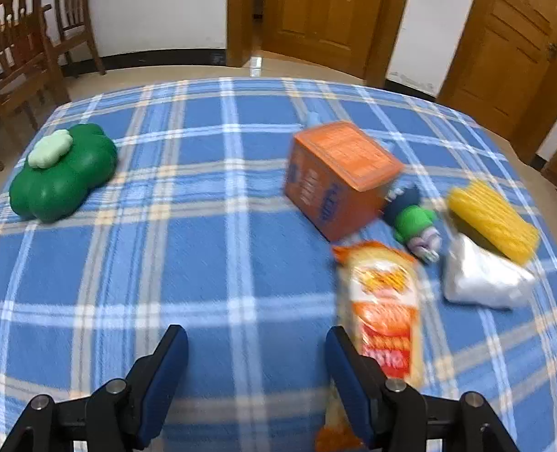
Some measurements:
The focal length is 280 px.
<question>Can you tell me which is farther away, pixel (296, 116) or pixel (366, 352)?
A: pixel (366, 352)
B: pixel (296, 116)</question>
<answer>B</answer>
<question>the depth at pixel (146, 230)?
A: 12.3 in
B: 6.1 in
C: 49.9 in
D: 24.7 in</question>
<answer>B</answer>
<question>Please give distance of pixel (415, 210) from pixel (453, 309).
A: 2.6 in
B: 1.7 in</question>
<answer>A</answer>
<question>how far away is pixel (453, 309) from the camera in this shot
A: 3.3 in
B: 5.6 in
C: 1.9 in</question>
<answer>B</answer>
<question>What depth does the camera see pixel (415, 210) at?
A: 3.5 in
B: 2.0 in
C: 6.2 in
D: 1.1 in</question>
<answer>C</answer>
